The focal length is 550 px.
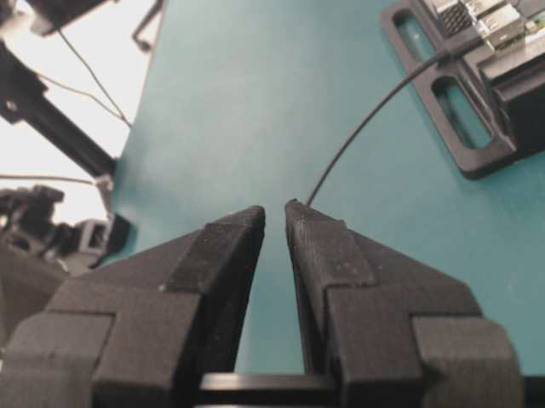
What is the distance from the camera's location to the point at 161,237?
0.387m
